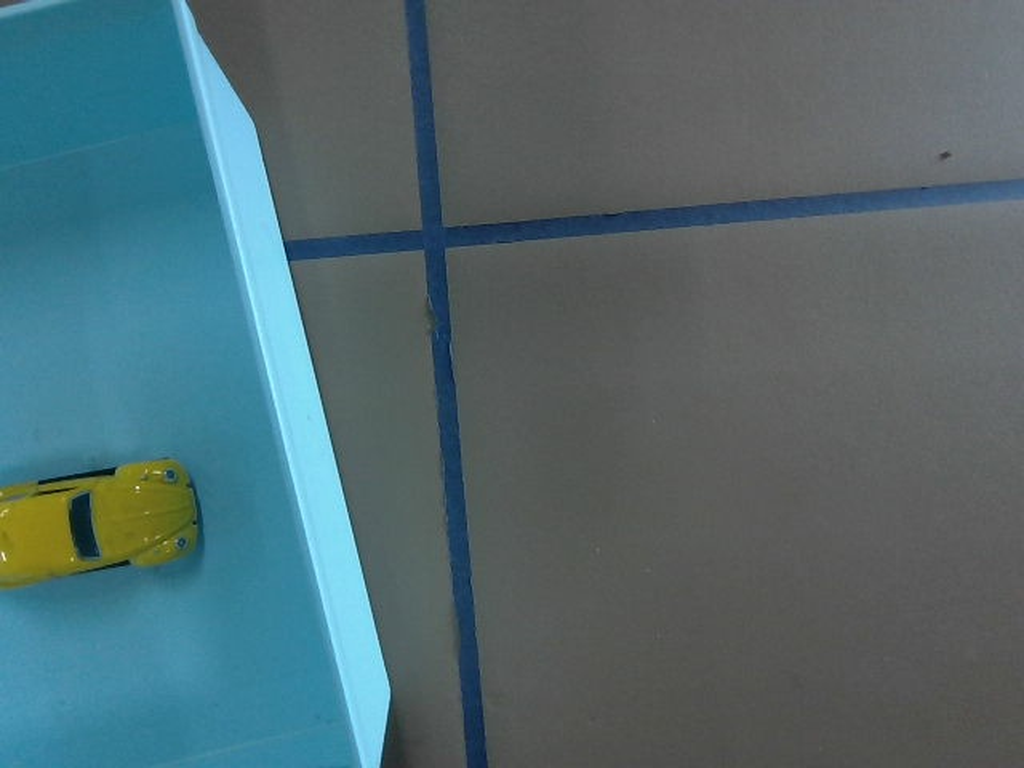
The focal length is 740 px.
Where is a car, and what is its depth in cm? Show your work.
Pixel: (133, 512)
Edges: (87, 472), (102, 567)
Size in the image = √((102 - 87)² + (567 - 472)²) = 96 px
Physical size ≈ 4.7 cm
Distance from the camera = focal length · physical size / size in the image = 740 · 4.7 / 96 = 36.2 cm
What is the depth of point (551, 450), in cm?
36.9
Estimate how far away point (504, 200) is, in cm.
37.2
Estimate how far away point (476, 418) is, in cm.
36.9
